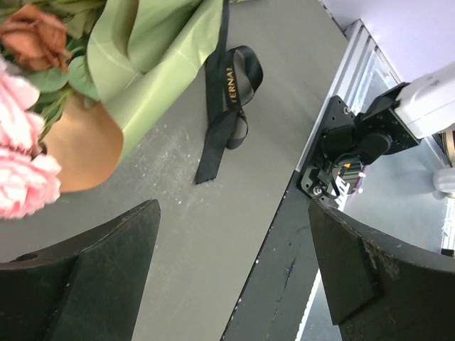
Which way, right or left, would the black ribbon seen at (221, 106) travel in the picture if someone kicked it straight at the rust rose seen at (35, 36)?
left
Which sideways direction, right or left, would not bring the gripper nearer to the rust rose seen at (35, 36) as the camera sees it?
right
